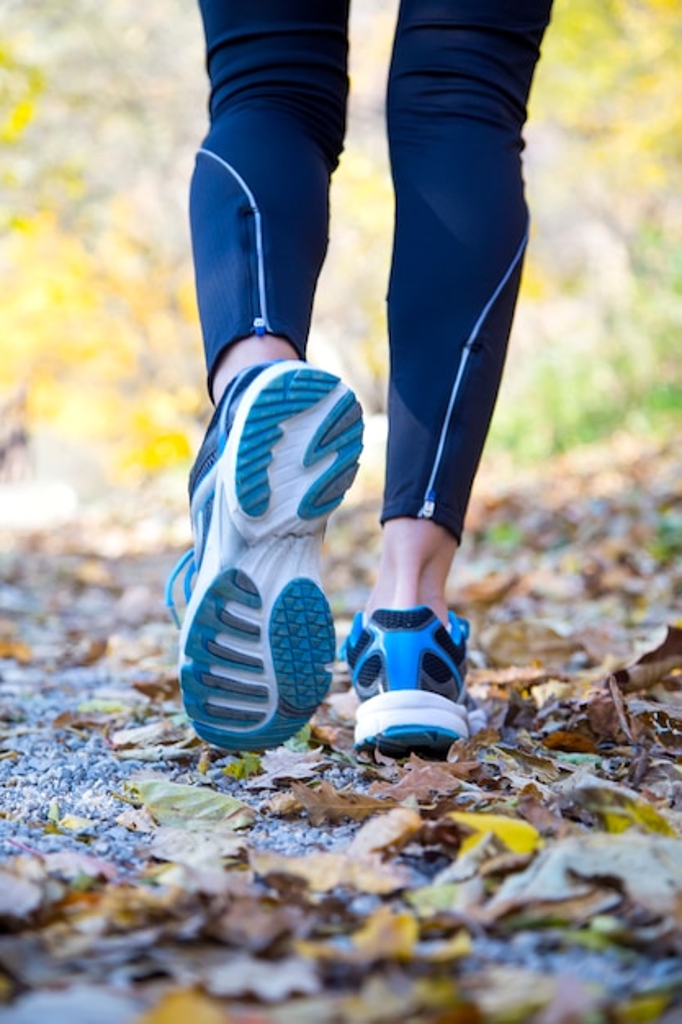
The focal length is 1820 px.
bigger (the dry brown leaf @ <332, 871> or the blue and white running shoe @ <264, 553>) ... the blue and white running shoe
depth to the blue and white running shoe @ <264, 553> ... 46.4 inches
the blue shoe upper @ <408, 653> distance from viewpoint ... 50.7 inches
